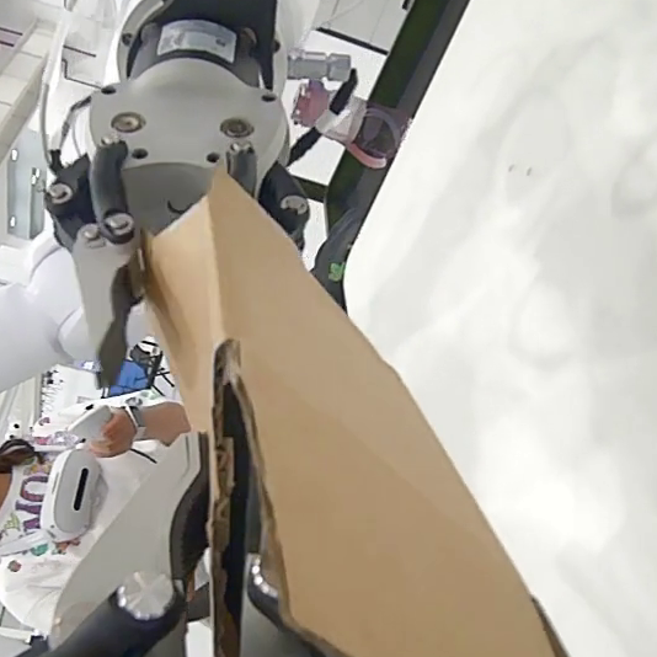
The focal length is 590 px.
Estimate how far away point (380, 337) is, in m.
0.532
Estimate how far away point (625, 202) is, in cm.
27.1
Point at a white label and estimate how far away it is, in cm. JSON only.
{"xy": [185, 36], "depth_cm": 21.9}
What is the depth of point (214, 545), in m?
0.097
